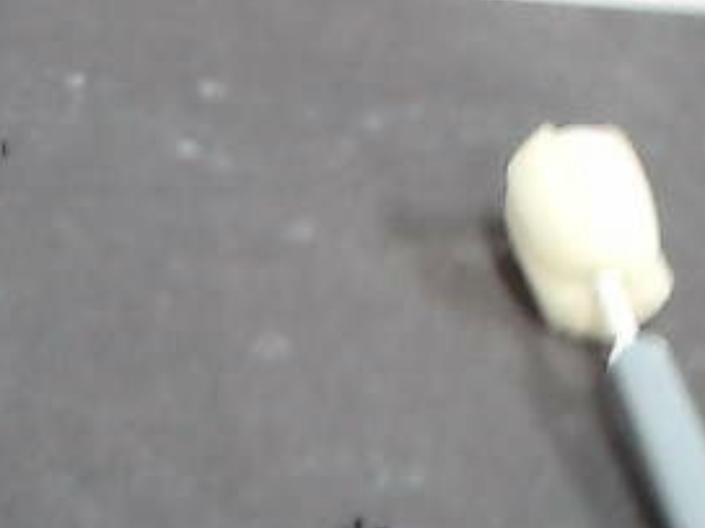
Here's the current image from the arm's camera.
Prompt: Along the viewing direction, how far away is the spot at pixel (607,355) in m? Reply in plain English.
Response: Roughly 0.428 meters from the viewpoint.

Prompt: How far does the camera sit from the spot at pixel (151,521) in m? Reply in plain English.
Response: Looks like 0.316 meters.

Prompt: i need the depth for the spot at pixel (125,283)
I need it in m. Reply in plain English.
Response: Maybe 0.423 meters.

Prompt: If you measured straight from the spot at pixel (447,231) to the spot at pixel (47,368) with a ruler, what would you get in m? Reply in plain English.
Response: That's roughly 0.192 meters.

